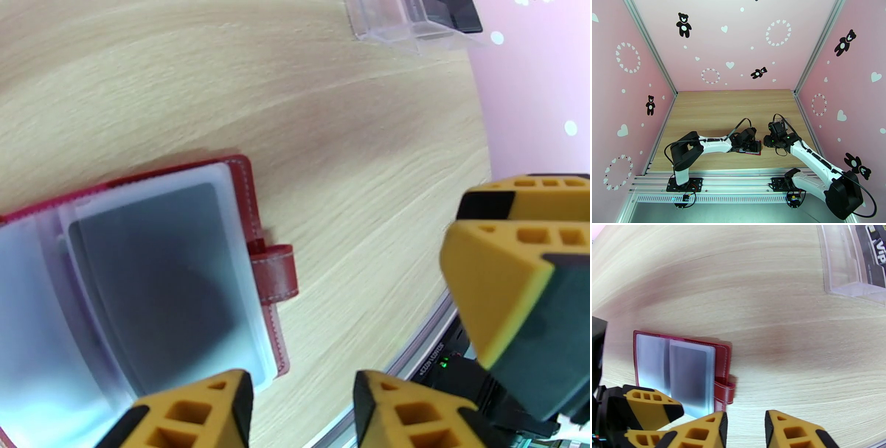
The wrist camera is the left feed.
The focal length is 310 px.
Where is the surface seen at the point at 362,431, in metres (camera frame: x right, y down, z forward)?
(0.019, 0.060, 0.077)

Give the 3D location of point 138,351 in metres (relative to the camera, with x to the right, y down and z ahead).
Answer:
(-0.054, 0.041, 0.090)

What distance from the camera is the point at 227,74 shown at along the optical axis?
116 millimetres

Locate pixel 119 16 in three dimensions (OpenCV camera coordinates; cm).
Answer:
(-7.0, -8.4, 8.1)

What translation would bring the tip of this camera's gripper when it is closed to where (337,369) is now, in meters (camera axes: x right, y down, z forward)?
(0.022, 0.037, 0.086)

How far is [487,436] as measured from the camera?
0.047 m

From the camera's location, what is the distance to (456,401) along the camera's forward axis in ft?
0.212

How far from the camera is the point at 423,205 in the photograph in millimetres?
226

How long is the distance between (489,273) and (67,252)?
119mm

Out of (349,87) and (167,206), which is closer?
(167,206)

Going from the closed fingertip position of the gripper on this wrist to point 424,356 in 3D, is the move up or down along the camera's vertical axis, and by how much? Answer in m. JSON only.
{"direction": "down", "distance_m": 0.070}

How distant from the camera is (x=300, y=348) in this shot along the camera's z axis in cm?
15.5

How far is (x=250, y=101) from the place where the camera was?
12.5cm

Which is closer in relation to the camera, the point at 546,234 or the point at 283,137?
the point at 546,234

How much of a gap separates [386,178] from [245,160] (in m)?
0.103

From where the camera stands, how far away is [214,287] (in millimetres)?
107

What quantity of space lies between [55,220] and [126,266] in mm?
29

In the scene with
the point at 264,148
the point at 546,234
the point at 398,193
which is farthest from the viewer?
the point at 398,193

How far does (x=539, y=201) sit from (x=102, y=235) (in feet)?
0.480

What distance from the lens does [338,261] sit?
168 millimetres

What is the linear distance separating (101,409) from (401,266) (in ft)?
0.659

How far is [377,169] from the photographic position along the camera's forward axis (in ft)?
0.605

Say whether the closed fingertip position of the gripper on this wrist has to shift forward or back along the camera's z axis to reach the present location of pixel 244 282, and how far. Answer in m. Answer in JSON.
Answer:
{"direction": "forward", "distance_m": 0.025}

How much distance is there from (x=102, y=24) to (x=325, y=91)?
11.7cm

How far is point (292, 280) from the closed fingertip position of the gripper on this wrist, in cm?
5.0

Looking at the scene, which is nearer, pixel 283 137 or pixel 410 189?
pixel 283 137

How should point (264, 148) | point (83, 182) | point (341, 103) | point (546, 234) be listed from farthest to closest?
point (341, 103), point (264, 148), point (83, 182), point (546, 234)
